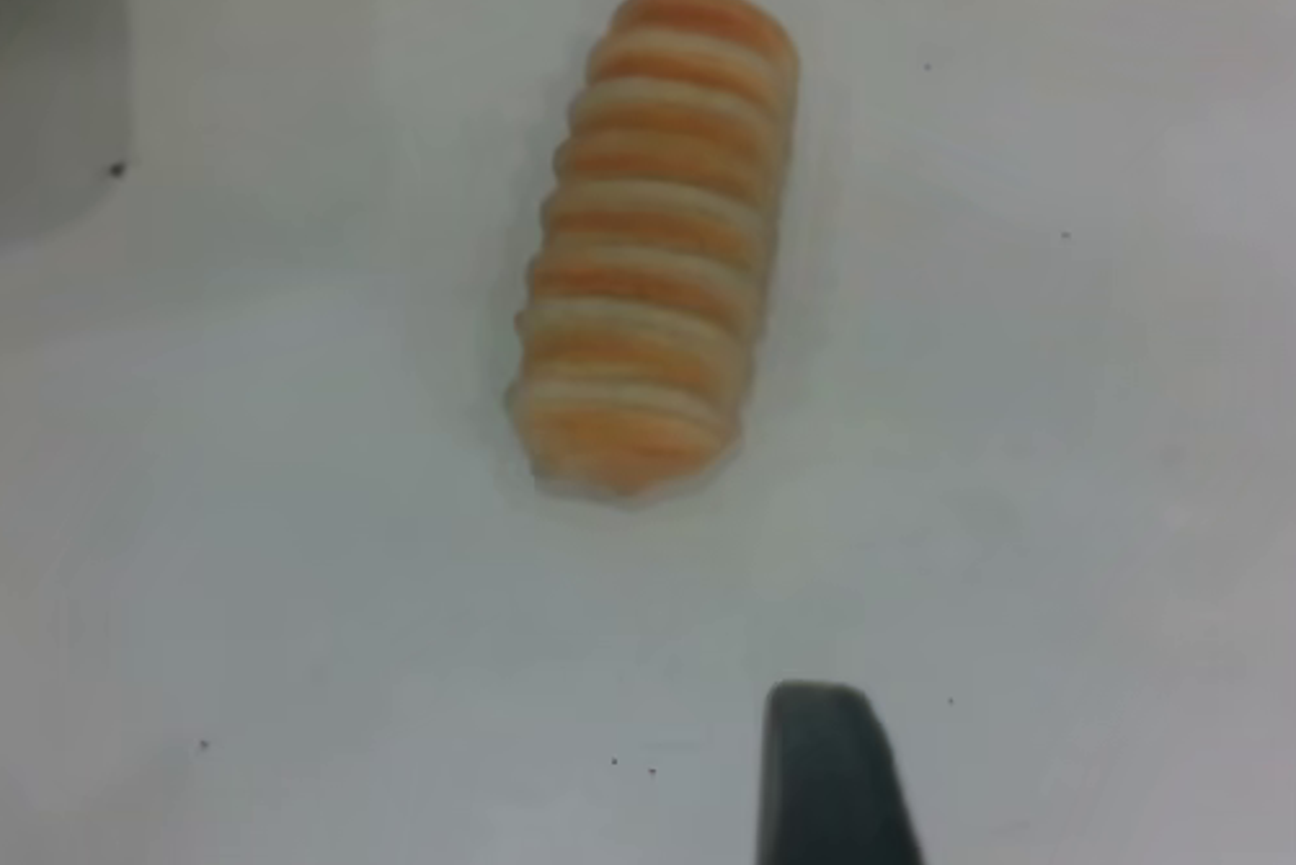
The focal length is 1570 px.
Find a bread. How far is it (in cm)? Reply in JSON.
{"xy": [641, 326], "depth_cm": 39.6}
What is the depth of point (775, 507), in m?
0.42
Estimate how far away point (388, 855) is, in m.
0.40
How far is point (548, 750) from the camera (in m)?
0.40
